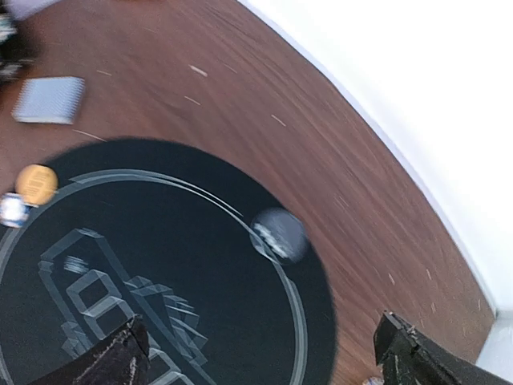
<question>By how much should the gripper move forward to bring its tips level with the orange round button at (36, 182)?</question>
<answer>17.1 cm</answer>
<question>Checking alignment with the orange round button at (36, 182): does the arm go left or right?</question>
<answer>left</answer>
